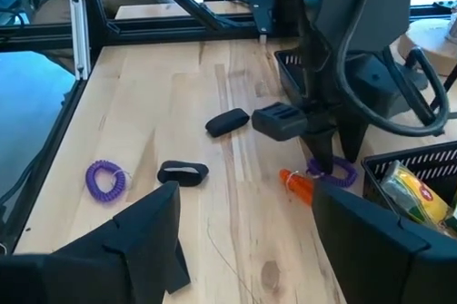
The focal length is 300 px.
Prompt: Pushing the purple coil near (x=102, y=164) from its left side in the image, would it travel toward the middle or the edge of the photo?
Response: the middle

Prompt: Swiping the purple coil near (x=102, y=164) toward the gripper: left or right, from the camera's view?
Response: right

